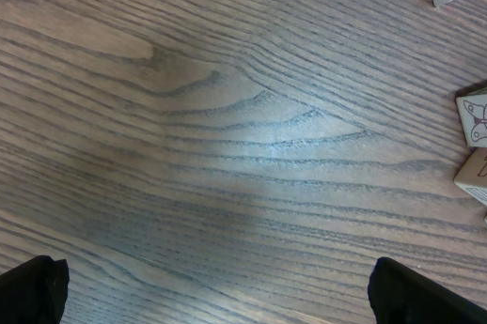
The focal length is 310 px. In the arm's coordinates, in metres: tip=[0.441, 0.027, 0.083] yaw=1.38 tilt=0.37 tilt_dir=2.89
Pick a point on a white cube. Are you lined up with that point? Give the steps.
White cube: at (482, 105)
Where the gripper would land: (201, 210)
Offset right in the picture ~ 0.150 m
Offset up in the picture ~ 0.062 m
Picture right, in the arm's axes = (cos(yaw), sin(yaw)) = (cos(1.38), sin(1.38)) = (0.190, 0.982)
Picture up, in the arm's axes = (-sin(yaw), cos(yaw)) = (-0.982, 0.190)
Move = offset right * picture right + offset up * picture up = 0.150 * (0.190, 0.982) + 0.062 * (-0.982, 0.190) = (-0.032, 0.159) m
Goal = tip + move = (0.441, 0.027) + (-0.032, 0.159) = (0.409, 0.186) m
Length of the move = sqrt((-0.032)**2 + 0.159**2) = 0.162 m
Lined up (within 0.02 m)? 0.162 >= 0.02, so no
